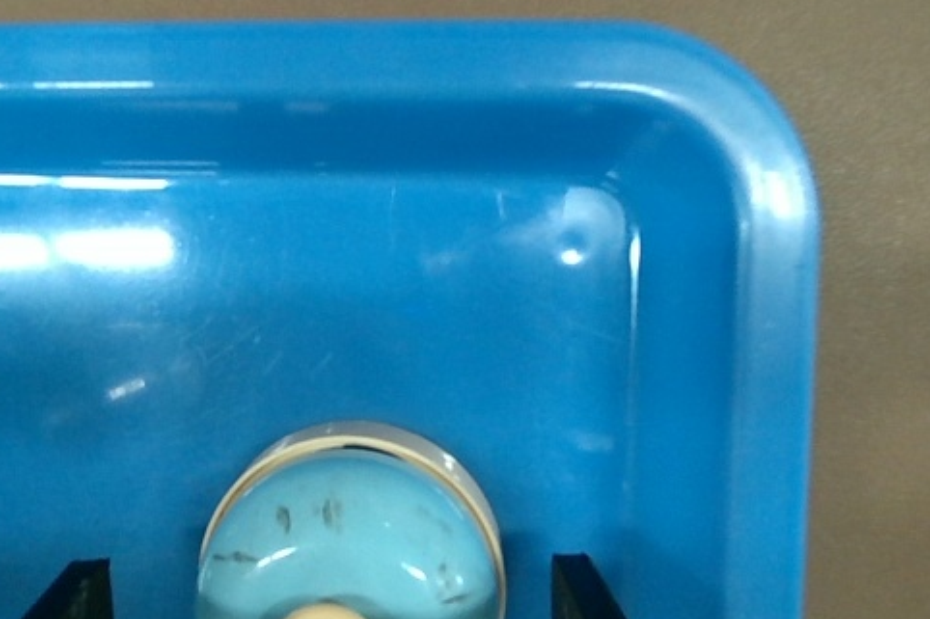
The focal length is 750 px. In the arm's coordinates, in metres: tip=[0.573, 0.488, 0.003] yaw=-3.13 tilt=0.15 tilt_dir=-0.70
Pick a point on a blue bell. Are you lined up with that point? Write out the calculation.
Blue bell: at (348, 589)
Going straight down, the gripper lands at: (331, 569)
Error right in the picture ~ 0.010 m
Error up in the picture ~ 0.011 m (measured in the arm's xy plane; from this camera angle, the point appears below the landing spot)
Picture right, in the arm's axes = (cos(yaw), sin(yaw)) = (cos(-3.13), sin(-3.13)) = (-1.000, -0.012)
Picture up, in the arm's axes = (-sin(yaw), cos(yaw)) = (0.012, -1.000)
Move = error right * picture right + error up * picture up = 0.010 * (-1.000, -0.012) + 0.011 * (0.012, -1.000) = (-0.010, -0.011) m
New position = tip + move = (0.573, 0.488) + (-0.010, -0.011) = (0.563, 0.477) m
Length of the move = sqrt((-0.010)**2 + (-0.011)**2) = 0.015 m
Lined up (within 0.02 m)? 0.015 < 0.02, so yes
